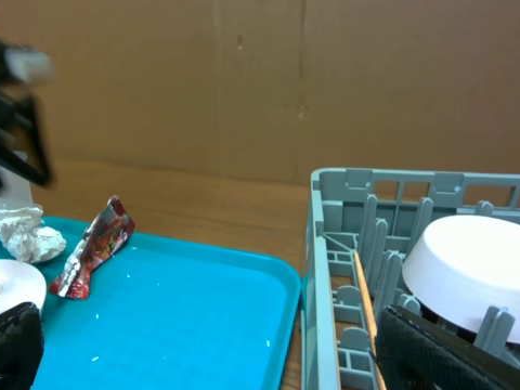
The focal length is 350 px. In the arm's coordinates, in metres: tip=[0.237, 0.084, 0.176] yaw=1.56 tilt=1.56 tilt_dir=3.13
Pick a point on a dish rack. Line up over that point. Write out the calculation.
Dish rack: pixel (376, 206)
Where the gripper would land: below the image
Offset right in the image ≈ 0.190 m
Offset up in the image ≈ 0.294 m
Image right, in the arm's axes = (cos(yaw), sin(yaw)) = (cos(1.56), sin(1.56)) = (0.011, 1.000)
Image up, in the arm's axes = (-sin(yaw), cos(yaw)) = (-1.000, 0.011)
Move = offset right × image right + offset up × image up = 0.190 × (0.011, 1.000) + 0.294 × (-1.000, 0.011) = (-0.292, 0.193) m
New position = tip + move = (0.237, 0.084) + (-0.292, 0.193) = (-0.055, 0.277) m
Distance to move = √((-0.292)² + 0.193²) = 0.350 m
Lined up before the move (within 0.02 m)? 0.350 ≥ 0.02, so no
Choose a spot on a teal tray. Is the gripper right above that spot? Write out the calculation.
Teal tray: pixel (181, 324)
Where the gripper would land: below the image
Offset right in the image ≈ -0.035 m
Offset up in the image ≈ 0.182 m
Image right, in the arm's axes = (cos(yaw), sin(yaw)) = (cos(1.56), sin(1.56)) = (0.011, 1.000)
Image up, in the arm's axes = (-sin(yaw), cos(yaw)) = (-1.000, 0.011)
Move = offset right × image right + offset up × image up = -0.035 × (0.011, 1.000) + 0.182 × (-1.000, 0.011) = (-0.182, -0.033) m
New position = tip + move = (0.237, 0.084) + (-0.182, -0.033) = (0.055, 0.051) m
Distance to move = √((-0.182)² + (-0.033)²) = 0.185 m
Lined up (within 0.02 m)? 0.185 ≥ 0.02, so no
